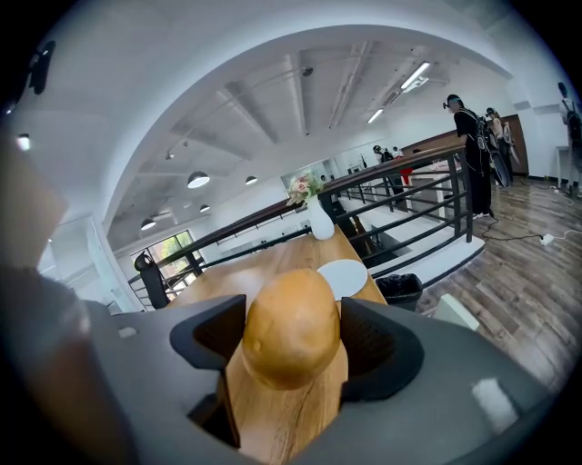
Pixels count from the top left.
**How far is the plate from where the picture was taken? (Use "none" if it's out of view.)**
33 cm

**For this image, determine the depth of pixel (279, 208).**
84 cm

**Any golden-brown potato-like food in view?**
Yes

